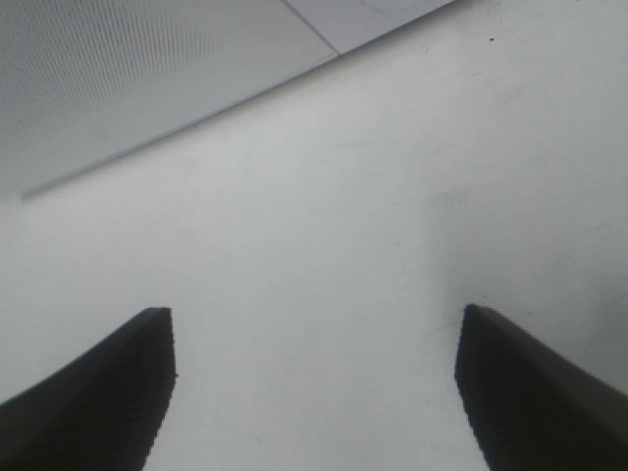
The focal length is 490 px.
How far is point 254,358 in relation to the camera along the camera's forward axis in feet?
0.87

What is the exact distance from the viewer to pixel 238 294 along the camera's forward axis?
0.920 feet

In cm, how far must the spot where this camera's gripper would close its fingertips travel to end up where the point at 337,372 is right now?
12.7

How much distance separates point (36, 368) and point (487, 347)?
352mm

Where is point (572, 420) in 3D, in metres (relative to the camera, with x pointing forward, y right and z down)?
(0.074, 0.038, 0.030)

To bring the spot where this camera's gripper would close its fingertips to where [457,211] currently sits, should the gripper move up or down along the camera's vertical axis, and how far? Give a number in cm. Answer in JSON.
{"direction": "up", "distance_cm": 3.4}

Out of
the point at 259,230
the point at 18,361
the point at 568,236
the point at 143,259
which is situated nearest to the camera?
the point at 568,236

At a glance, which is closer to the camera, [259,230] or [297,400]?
[297,400]

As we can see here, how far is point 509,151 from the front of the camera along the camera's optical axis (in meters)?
0.22

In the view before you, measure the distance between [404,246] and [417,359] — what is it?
52mm

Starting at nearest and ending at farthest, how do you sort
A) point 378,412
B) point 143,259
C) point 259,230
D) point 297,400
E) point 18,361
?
point 378,412, point 297,400, point 259,230, point 143,259, point 18,361

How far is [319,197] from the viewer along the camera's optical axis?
10.64 inches

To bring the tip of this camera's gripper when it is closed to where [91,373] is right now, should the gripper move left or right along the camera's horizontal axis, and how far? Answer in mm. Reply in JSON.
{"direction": "left", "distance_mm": 38}

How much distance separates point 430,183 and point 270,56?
4.37 inches

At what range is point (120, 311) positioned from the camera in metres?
0.33

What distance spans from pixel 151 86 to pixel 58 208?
0.17m

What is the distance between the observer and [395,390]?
0.731 feet

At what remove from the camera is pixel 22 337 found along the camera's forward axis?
371 mm

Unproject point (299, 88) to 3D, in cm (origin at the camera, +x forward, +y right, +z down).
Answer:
(29.8, -0.9, -7.7)

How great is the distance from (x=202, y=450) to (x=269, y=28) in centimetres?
22.5

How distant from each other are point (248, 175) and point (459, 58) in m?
0.14

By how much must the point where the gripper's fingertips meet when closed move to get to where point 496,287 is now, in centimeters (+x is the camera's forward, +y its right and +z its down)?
(9.2, 7.8, -0.1)

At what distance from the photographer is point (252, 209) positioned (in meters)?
0.29

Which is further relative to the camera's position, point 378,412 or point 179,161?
point 179,161

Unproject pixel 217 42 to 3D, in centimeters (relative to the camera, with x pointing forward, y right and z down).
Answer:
(25.5, -5.0, -9.0)

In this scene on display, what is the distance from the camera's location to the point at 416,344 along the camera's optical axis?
0.22m

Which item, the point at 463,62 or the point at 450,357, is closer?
the point at 450,357
